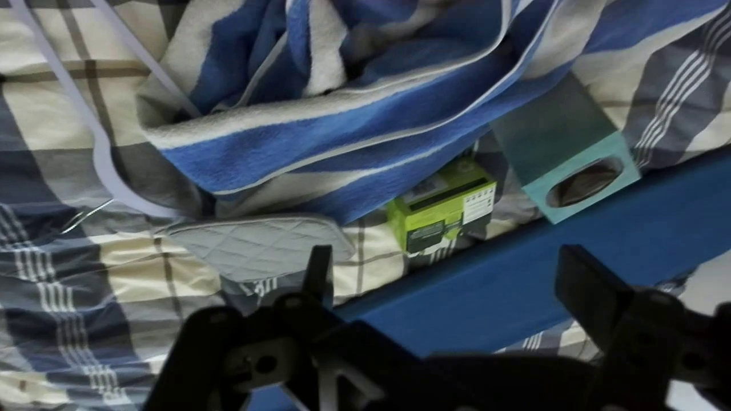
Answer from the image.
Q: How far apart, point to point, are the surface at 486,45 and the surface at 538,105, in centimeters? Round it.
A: I'd say 16 centimeters.
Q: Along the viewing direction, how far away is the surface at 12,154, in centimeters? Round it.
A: Looks like 44 centimeters.
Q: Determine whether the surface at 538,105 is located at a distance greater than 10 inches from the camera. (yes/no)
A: Yes.
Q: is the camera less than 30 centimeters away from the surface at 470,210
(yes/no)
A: No.
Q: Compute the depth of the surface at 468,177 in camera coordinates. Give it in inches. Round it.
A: The surface at 468,177 sits about 23 inches away.
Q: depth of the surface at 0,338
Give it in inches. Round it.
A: I'd say 25 inches.
